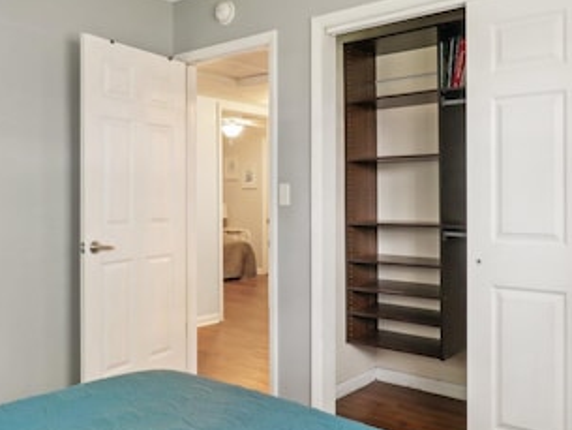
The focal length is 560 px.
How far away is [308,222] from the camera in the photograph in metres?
2.96

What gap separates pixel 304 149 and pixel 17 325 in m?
1.75

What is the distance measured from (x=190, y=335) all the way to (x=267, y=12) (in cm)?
203

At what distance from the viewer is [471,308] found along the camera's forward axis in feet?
7.95

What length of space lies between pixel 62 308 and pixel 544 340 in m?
2.46

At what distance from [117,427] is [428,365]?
261cm

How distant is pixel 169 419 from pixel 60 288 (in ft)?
6.49

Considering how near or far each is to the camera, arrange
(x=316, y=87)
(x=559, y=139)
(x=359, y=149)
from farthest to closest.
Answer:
(x=359, y=149) → (x=316, y=87) → (x=559, y=139)

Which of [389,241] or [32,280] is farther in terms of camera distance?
[389,241]

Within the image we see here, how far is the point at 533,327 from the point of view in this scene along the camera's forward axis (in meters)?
2.24

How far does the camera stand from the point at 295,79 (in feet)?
9.90

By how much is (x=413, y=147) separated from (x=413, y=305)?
1020 mm

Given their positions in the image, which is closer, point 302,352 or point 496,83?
point 496,83

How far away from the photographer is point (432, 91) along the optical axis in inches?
127

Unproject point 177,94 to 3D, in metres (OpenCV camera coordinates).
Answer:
(-0.67, -0.75, 3.54)

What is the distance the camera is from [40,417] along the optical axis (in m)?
1.44

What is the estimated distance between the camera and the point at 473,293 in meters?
2.42

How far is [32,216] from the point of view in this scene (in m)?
3.03

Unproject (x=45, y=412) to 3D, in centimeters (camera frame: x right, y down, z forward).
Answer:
(-62, 51, 148)

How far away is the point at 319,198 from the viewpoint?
2.92 metres

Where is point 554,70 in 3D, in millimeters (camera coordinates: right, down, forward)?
(1067, -572, 2145)

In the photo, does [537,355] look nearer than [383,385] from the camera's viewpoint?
Yes

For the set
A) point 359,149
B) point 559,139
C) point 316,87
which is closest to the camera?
point 559,139
